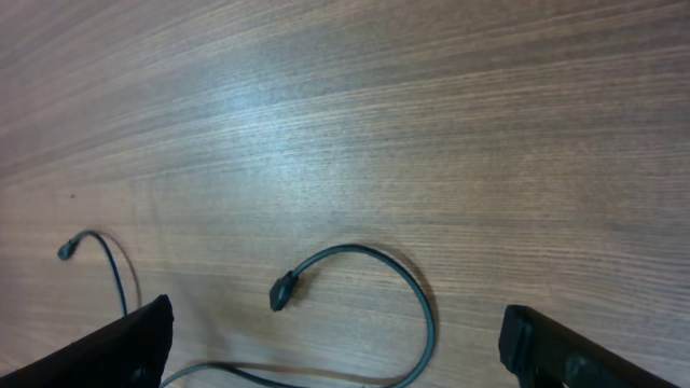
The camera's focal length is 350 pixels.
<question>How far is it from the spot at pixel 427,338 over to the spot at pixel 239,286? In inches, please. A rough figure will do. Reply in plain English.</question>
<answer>Straight-line distance, the spot at pixel 427,338 to the spot at pixel 239,286: 7 in.</answer>
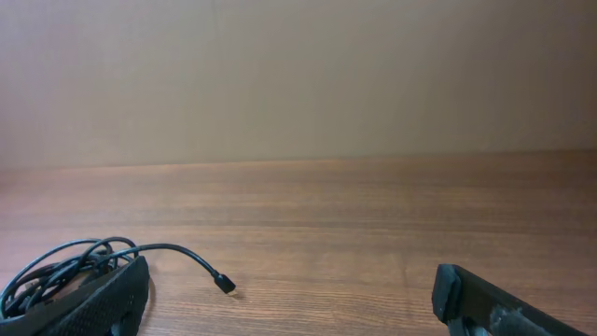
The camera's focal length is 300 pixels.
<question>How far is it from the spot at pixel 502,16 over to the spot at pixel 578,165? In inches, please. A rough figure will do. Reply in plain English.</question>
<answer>Straight-line distance, the spot at pixel 502,16 to the spot at pixel 578,165: 11 in.</answer>
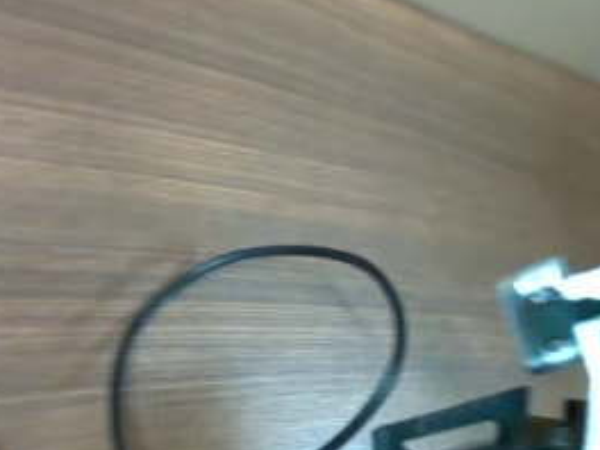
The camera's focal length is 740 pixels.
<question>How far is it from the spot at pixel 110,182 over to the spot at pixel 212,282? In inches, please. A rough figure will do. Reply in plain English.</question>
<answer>Straight-line distance, the spot at pixel 110,182 to the spot at pixel 212,282: 3 in.</answer>
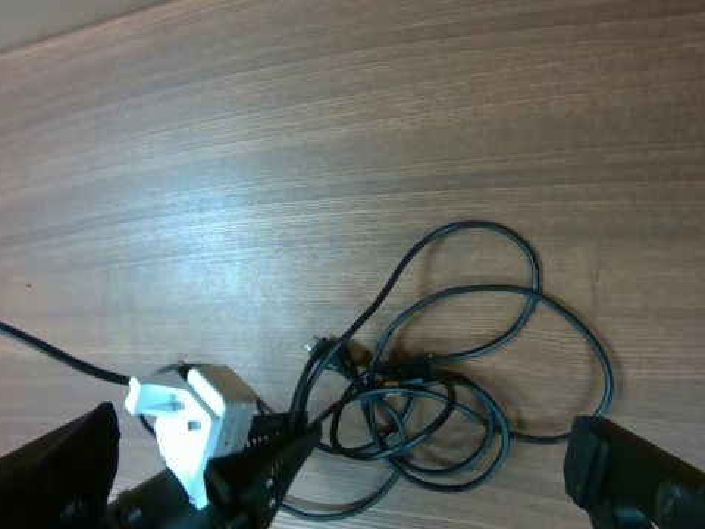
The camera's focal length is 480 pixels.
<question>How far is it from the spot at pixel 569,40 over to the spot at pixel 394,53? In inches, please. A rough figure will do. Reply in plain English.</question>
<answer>Straight-line distance, the spot at pixel 569,40 to the spot at pixel 394,53: 6 in.</answer>
